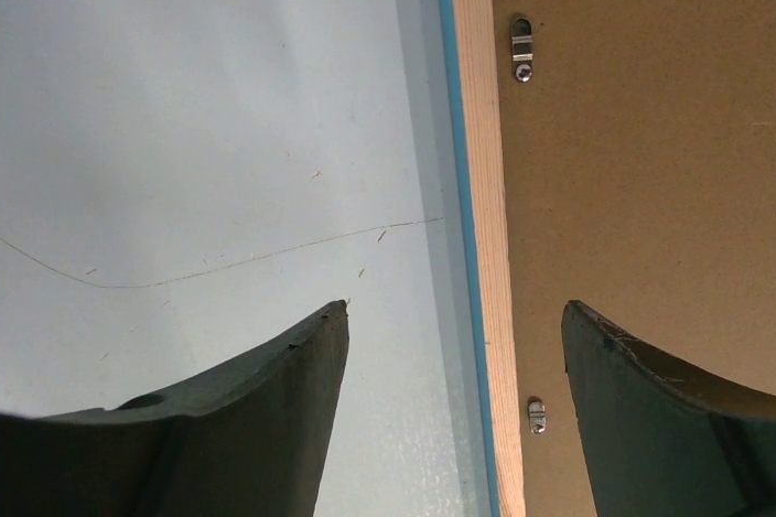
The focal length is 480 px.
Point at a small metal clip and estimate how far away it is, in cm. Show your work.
Location: (521, 29)
Edge pixels: (520, 18), (523, 81)
Size in the image = √((523 − 520)² + (81 − 18)²) = 63 px
True size ≈ 2.4 cm
Depth = focal length × true size ÷ size in the image = 480 × 2.4 ÷ 63 = 18.3 cm
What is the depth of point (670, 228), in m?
0.24
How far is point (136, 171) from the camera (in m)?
0.18
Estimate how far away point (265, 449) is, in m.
0.09
